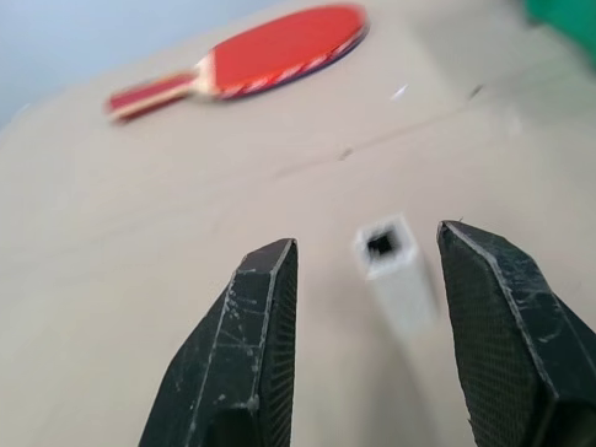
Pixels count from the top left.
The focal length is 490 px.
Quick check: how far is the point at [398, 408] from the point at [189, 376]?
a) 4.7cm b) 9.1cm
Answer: b) 9.1cm
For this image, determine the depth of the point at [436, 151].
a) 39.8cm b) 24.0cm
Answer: b) 24.0cm
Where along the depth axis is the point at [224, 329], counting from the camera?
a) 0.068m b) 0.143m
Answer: a) 0.068m
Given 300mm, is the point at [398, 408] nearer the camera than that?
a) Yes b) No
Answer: a) Yes
